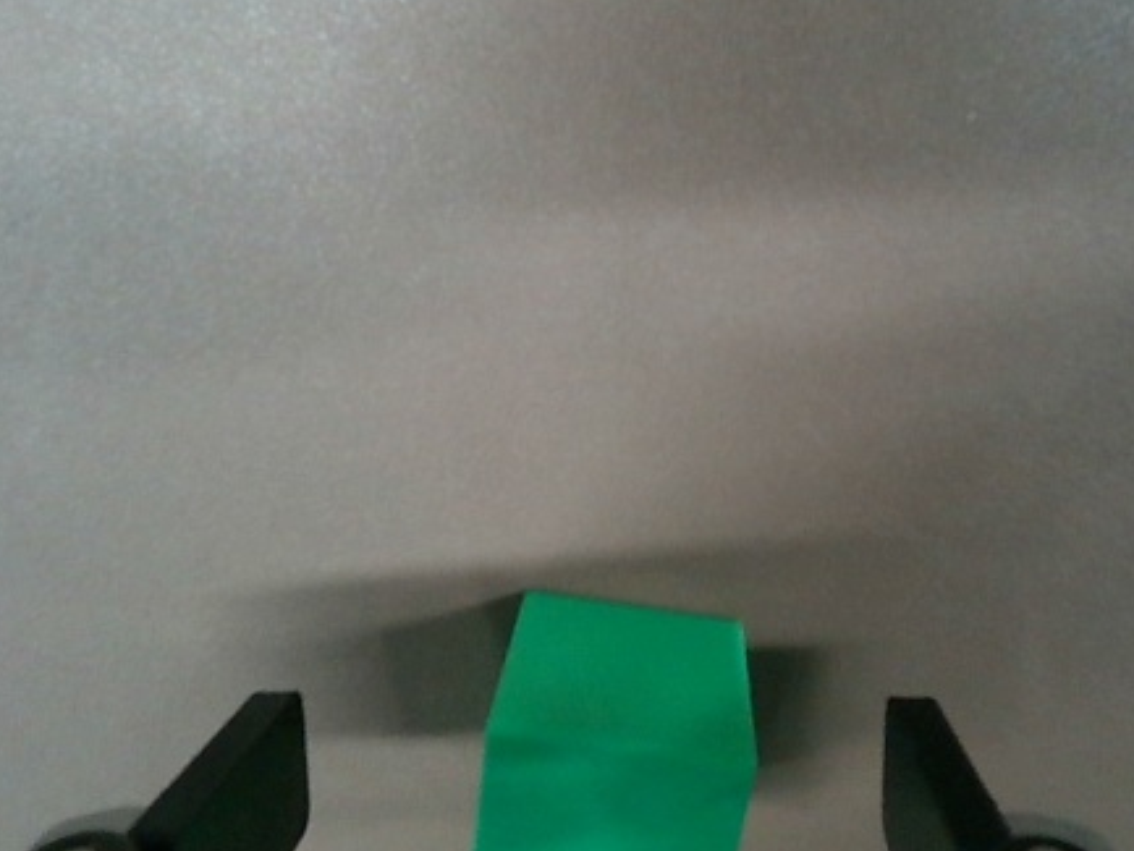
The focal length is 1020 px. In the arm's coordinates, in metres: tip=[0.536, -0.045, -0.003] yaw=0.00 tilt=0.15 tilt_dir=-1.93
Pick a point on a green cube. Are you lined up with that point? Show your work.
Green cube: pixel (614, 810)
Where the gripper would land: (596, 764)
Error right in the image ≈ 0.007 m
Error up in the image ≈ 0.016 m (measured parallel to the ground, though from here the point appears below the landing spot)
Image right, in the arm's axes = (cos(yaw), sin(yaw)) = (cos(0.00), sin(0.00)) = (1.000, 0.000)
Image up, in the arm's axes = (-sin(yaw), cos(yaw)) = (0.000, 1.000)
Move = error right × image right + error up × image up = 0.007 × (1.000, 0.000) + 0.016 × (0.000, 1.000) = (0.007, 0.016) m
New position = tip + move = (0.536, -0.045) + (0.007, 0.016) = (0.543, -0.029) m
Length of the move = √(0.007² + 0.016²) = 0.017 m
Lined up (within 0.02 m)? 0.017 < 0.02, so yes
